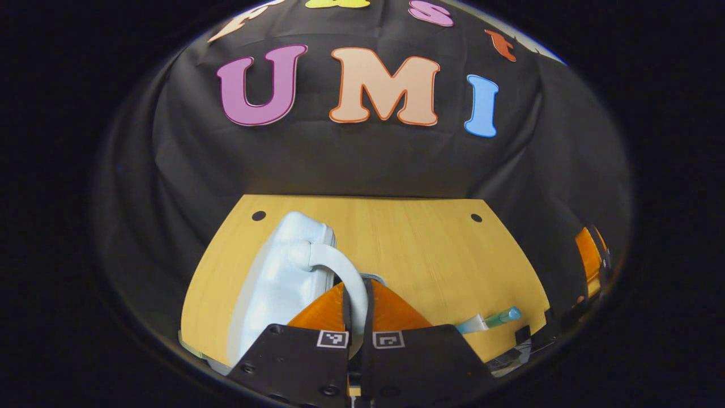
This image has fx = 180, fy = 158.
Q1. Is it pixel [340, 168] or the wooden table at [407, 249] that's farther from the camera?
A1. Pixel [340, 168].

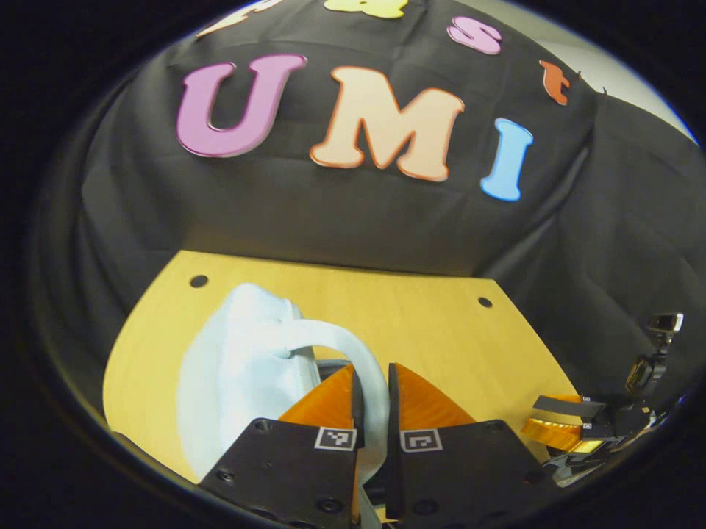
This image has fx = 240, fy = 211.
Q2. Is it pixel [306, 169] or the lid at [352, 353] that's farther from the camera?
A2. Pixel [306, 169].

